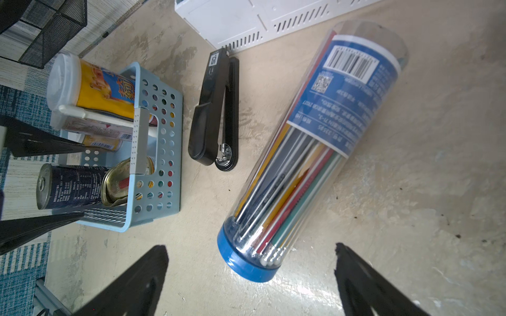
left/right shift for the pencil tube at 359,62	Right: 7.5cm
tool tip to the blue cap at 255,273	7.0cm
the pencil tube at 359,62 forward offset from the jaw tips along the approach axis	7.6cm
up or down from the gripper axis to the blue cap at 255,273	Down
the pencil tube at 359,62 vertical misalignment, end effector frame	Up: 8.8cm
